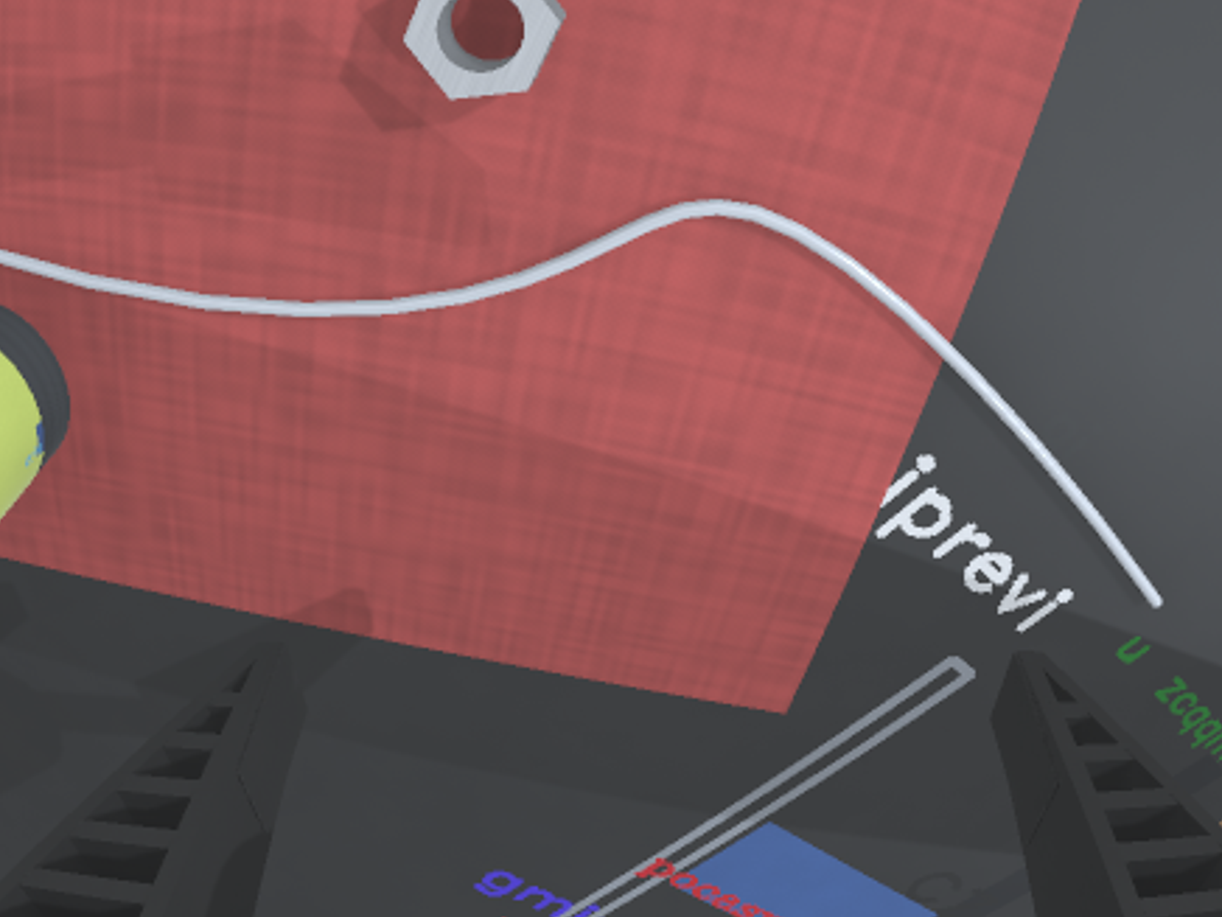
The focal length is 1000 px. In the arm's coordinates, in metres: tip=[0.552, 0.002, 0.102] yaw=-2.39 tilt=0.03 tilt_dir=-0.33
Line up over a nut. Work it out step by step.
Nut: pixel (466, 65)
Going straight down, the gripper lands at: (659, 357)
Offset right in the picture: about -0.036 m
Offset up in the picture: about 0.068 m
Picture right, in the arm's axes = (cos(yaw), sin(yaw)) = (cos(-2.39), sin(-2.39)) = (-0.731, -0.683)
Picture up, in the arm's axes = (-sin(yaw), cos(yaw)) = (0.683, -0.731)
Move = offset right * picture right + offset up * picture up = -0.036 * (-0.731, -0.683) + 0.068 * (0.683, -0.731) = (0.073, -0.025) m
New position = tip + move = (0.552, 0.002) + (0.073, -0.025) = (0.625, -0.023) m
Distance to move = sqrt(0.073^2 + (-0.025)^2) = 0.077 m
Lined up already (within 0.02 m)? 0.077 >= 0.02, so no
